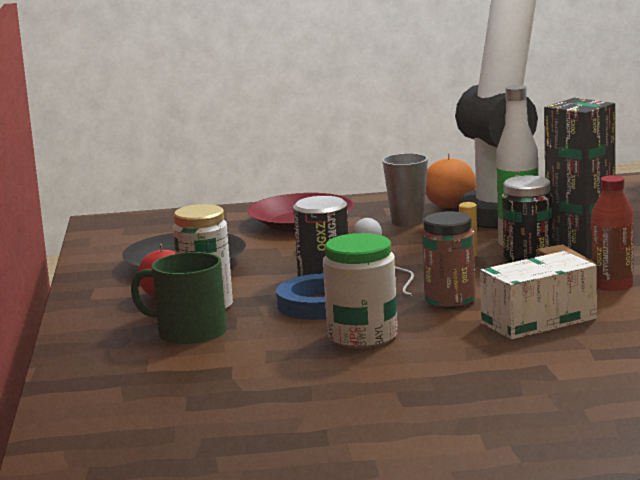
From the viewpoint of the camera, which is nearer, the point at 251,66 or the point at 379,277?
the point at 379,277

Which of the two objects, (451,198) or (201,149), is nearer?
(451,198)

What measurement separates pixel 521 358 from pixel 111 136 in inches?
106.23

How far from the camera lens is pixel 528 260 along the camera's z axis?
1931mm

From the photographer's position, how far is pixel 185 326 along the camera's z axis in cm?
191.4

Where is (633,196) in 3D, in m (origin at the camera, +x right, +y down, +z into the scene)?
(0.500, -0.069, 2.434)

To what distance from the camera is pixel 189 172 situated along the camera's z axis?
175.26 inches

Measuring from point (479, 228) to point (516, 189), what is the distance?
0.716ft

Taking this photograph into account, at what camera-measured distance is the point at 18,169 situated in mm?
2286

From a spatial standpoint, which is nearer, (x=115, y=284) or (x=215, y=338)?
(x=215, y=338)

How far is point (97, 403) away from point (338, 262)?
0.334m

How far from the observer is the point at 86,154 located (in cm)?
432.8

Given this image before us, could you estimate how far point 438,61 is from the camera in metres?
4.643

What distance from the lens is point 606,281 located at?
2.016 m

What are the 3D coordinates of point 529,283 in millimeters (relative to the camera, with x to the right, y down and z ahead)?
(255, 53, 1861)

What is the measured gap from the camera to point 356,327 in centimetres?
185.7

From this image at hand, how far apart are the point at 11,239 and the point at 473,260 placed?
0.659m
